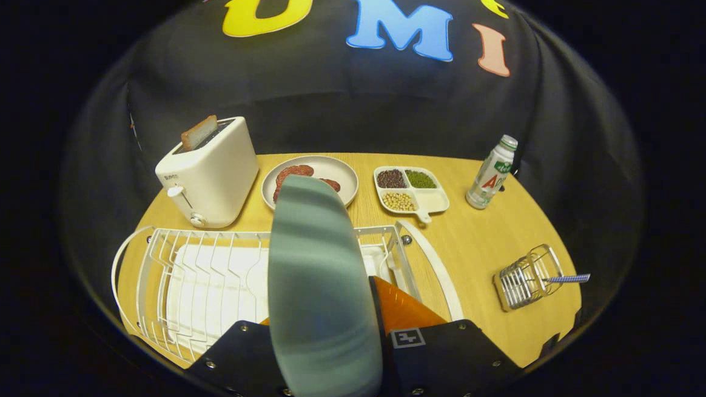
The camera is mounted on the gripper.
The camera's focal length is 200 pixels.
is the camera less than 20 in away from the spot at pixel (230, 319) Yes.
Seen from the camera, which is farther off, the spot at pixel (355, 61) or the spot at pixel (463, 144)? spot at pixel (463, 144)
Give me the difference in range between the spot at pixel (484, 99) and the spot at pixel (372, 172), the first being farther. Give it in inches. 3.3
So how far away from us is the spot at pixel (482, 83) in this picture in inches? 19.9
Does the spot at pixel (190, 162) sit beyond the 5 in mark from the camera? Yes.
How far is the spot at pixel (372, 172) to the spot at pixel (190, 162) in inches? 14.9
